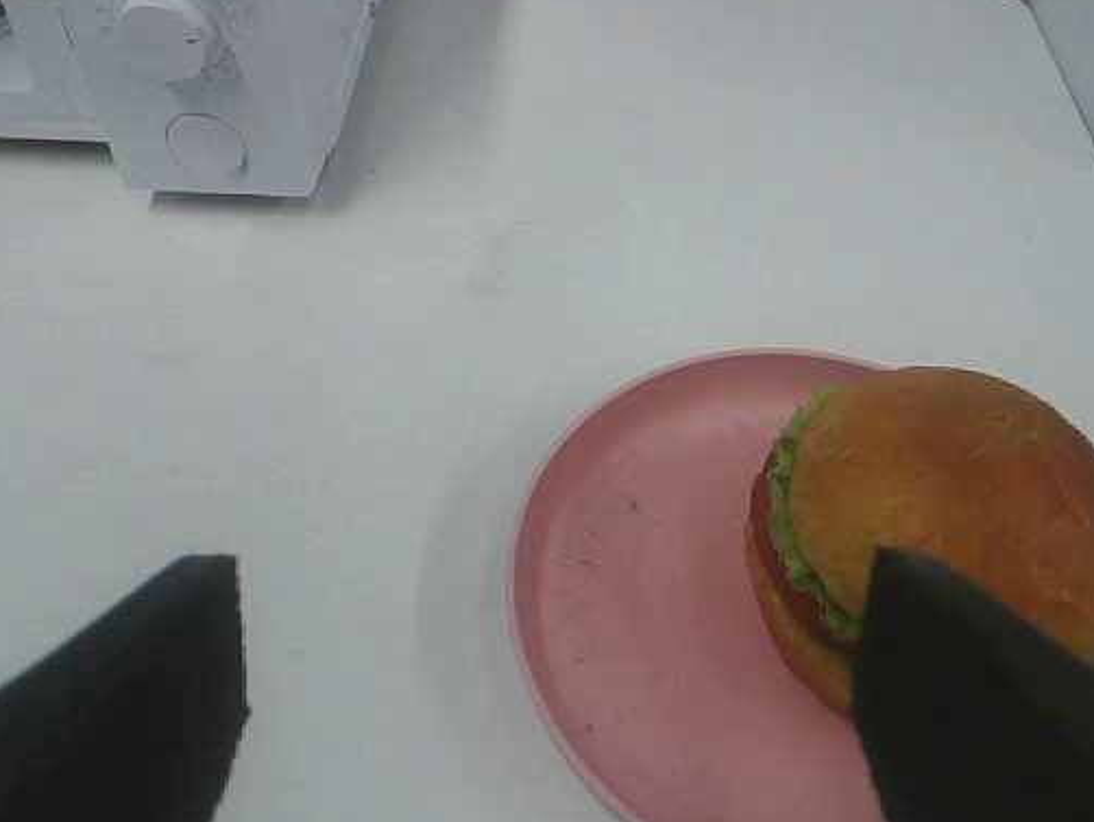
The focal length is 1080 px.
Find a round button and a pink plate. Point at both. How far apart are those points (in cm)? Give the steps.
Round button: pixel (203, 142), depth ~ 50.5 cm
Pink plate: pixel (663, 687), depth ~ 37.4 cm
Difference in the image plane ~ 29.0 cm
Depth difference = 50.5 - 37.4 = 13.1 cm
Straight-line distance = sqrt(difference in the image plane**2 + depth difference**2) = sqrt(29.0**2 + 13.1**2) = 31.8 cm
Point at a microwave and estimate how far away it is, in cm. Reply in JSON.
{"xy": [173, 16], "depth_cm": 43.8}
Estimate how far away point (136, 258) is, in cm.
52.2
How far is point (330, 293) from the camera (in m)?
0.507
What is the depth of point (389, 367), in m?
0.476
